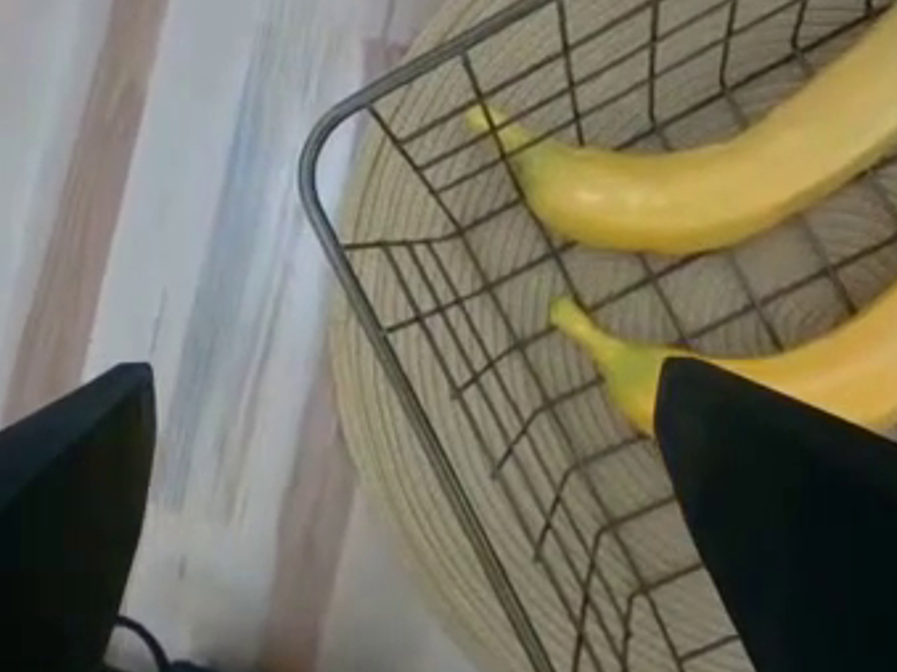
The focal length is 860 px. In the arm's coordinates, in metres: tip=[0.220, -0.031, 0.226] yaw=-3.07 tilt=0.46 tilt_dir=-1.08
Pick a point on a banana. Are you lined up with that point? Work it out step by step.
Banana: pixel (678, 202)
Where the gripper would land: (474, 342)
Offset right in the picture ≈ 0.072 m
Offset up in the picture ≈ 0.050 m
Picture right, in the arm's axes = (cos(yaw), sin(yaw)) = (cos(-3.07), sin(-3.07)) = (-0.997, -0.072)
Picture up, in the arm's axes = (-sin(yaw), cos(yaw)) = (0.072, -0.997)
Move = offset right × picture right + offset up × picture up = 0.072 × (-0.997, -0.072) + 0.050 × (0.072, -0.997) = (-0.068, -0.055) m
New position = tip + move = (0.220, -0.031) + (-0.068, -0.055) = (0.152, -0.086) m
Length of the move = √((-0.068)² + (-0.055)²) = 0.087 m
Lined up (within 0.02 m)? 0.087 ≥ 0.02, so no
